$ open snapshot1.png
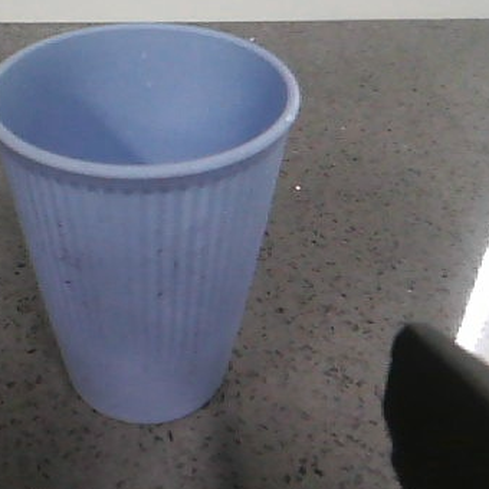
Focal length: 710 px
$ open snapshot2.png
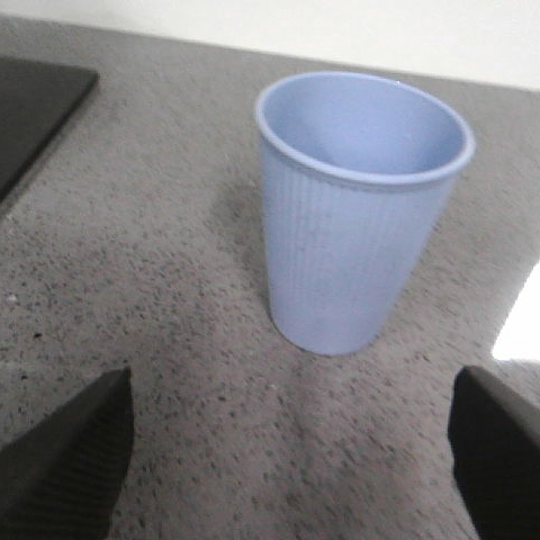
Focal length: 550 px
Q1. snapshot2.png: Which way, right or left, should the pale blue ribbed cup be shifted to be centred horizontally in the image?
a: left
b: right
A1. a

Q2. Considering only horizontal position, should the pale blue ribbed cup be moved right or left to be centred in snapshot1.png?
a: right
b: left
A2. a

